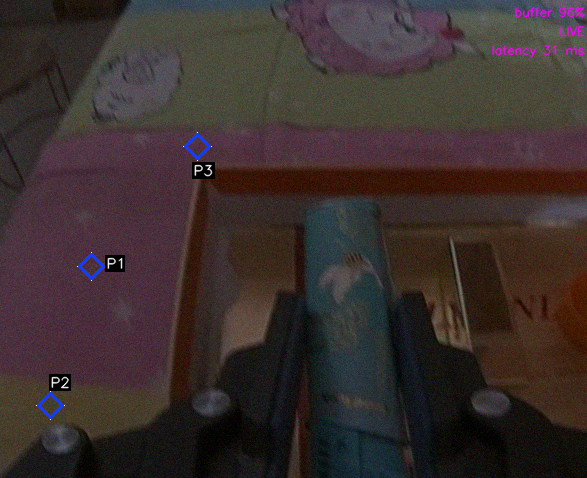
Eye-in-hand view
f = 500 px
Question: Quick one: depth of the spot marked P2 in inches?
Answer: About 6.0 inches.

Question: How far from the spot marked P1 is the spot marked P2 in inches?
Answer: Around 2.3 inches, point to point.

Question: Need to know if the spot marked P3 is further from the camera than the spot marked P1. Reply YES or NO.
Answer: YES

